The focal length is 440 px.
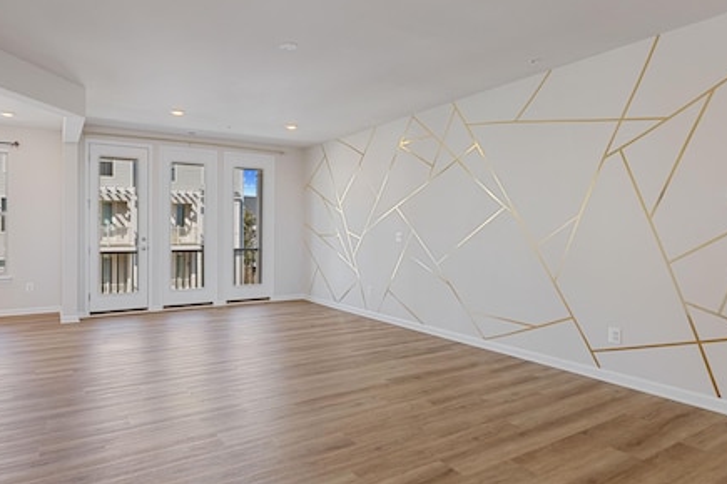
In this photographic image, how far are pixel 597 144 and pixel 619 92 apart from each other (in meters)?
0.42

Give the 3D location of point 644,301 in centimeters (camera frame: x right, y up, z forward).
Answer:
(218, -48, 389)

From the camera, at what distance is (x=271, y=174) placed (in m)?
7.84

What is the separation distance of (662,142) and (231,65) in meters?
3.57

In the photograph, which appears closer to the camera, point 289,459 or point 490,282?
point 289,459

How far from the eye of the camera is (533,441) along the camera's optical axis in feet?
9.20

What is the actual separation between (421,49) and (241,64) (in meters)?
1.58

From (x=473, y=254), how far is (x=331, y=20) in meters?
2.96

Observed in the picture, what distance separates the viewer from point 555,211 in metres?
4.44

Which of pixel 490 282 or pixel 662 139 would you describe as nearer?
pixel 662 139

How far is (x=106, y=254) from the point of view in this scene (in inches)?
246

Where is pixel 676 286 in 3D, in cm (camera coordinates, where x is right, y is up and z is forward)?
(230, -35, 374)

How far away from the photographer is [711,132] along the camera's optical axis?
142 inches

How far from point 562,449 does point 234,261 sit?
5915mm

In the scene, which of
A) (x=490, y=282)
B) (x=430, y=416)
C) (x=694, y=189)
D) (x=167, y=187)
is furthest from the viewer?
(x=167, y=187)

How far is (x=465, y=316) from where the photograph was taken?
5.27 m

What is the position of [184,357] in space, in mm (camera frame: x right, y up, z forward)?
(-1789, -1155, 4131)

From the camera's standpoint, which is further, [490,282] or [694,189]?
[490,282]

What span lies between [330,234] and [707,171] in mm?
5007

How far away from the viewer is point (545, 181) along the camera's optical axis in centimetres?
453

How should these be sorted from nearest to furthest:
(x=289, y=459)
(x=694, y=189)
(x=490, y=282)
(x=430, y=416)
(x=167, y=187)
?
(x=289, y=459) < (x=430, y=416) < (x=694, y=189) < (x=490, y=282) < (x=167, y=187)

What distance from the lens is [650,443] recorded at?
2.90m

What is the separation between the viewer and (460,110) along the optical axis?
5.33 metres
